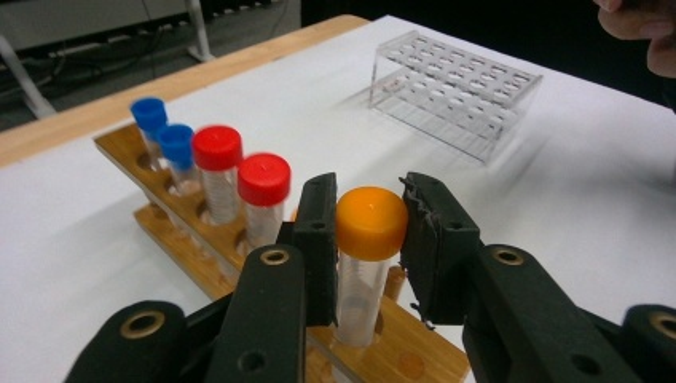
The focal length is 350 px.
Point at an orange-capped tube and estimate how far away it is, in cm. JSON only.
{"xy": [372, 216], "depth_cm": 9.2}
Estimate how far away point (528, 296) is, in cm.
6.0
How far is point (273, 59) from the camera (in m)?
0.54
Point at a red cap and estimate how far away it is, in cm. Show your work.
Location: (217, 139)
Edges: (193, 147), (241, 147)
Span in pixels = 241 - 193 = 48 px
Real span ≈ 1.9 cm
Distance from the camera = focal length · real span / span in pixels = 350 · 1.9 / 48 = 13.9 cm
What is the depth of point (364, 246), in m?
0.09
